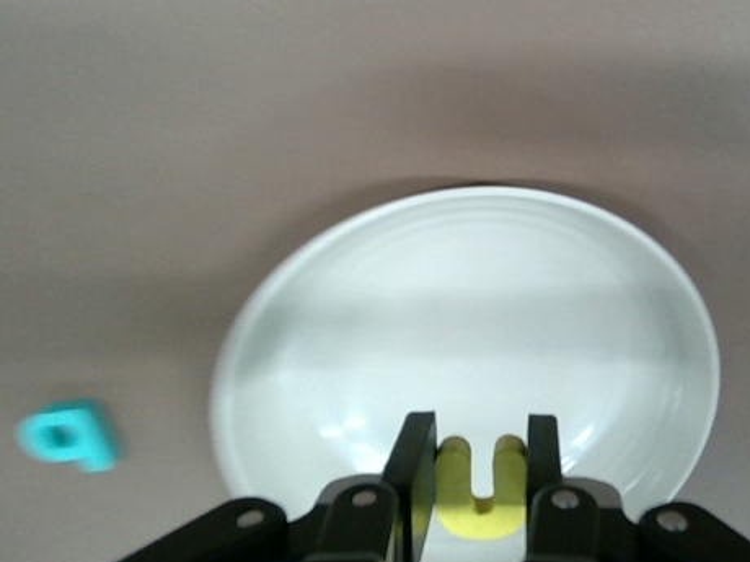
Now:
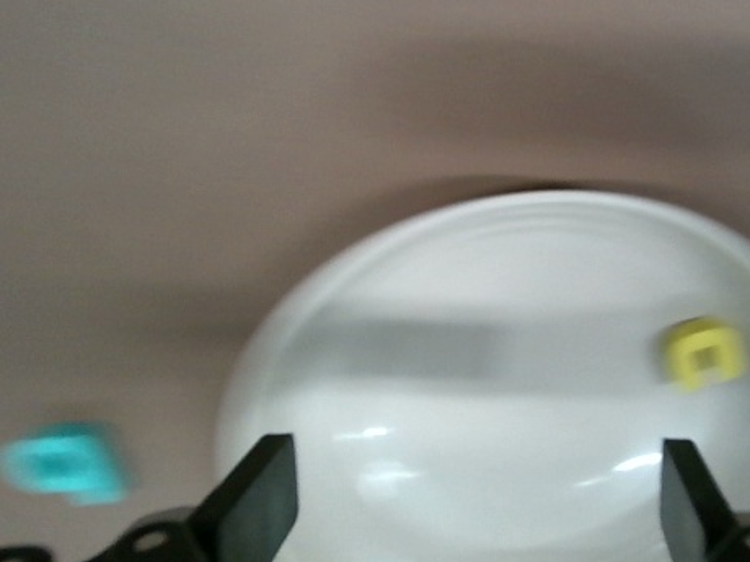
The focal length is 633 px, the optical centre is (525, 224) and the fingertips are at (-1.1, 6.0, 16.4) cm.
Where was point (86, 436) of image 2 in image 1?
[85, 411]
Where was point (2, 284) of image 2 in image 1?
[10, 278]
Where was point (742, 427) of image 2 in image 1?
[649, 404]
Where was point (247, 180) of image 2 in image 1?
[225, 183]
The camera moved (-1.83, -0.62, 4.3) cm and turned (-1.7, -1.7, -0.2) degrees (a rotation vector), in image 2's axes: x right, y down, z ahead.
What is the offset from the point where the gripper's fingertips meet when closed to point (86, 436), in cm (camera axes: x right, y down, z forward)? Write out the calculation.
Match in image 1: (85, 411)
Lens distortion: small
Without the rotation = (85, 411) rotated by (1.7, 1.7, 0.2) degrees = (115, 386)
Shift in y = 386 - 436 = -50 px
Pixels from centre = 386 - 224 = 162 px
Depth = (focal length * move down - pixels from centre * move ahead) / shift = (633 * (-0.62) - 162 * 4.3) / (-50) = (-392.46 - 696.6) / (-50) = -1089.06 / (-50) = 21.8 cm
Right of the camera: about -15.3 cm
Down from the camera: about 7.4 cm
Offset = (right, down, depth) - fingertips = (-15.3, 7.4, 21.8) - (-1.1, 6.0, 16.4) = (-14.2, 1.4, 5.4) cm
Between the fingers? no
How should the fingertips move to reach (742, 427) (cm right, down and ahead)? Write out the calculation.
Match in image 1: (649, 404)
Lens distortion: small
Without the rotation = (649, 404) rotated by (1.7, 1.7, 0.2) degrees = (667, 385)
Shift in x = 667 - 742 = -75 px
Pixels from centre = 667 - 525 = 142 px
Depth = (focal length * move right - pixels from centre * move ahead) / shift = (633 * (-1.83) - 142 * 4.3) / (-75) = (-1158.39 - 610.6) / (-75) = -1768.99 / (-75) = 23.6 cm
Right of the camera = (x - centre x) * depth / focal length = (742 - 525) * 23.6 / 633 = 8.1 cm
Down from the camera = (y - centre y) * depth / focal length = (427 - 224) * 23.6 / 633 = 7.6 cm
Offset = (right, down, depth) - fingertips = (8.1, 7.6, 23.6) - (-1.1, 6.0, 16.4) = (9.2, 1.6, 7.2) cm
Between the fingers? no
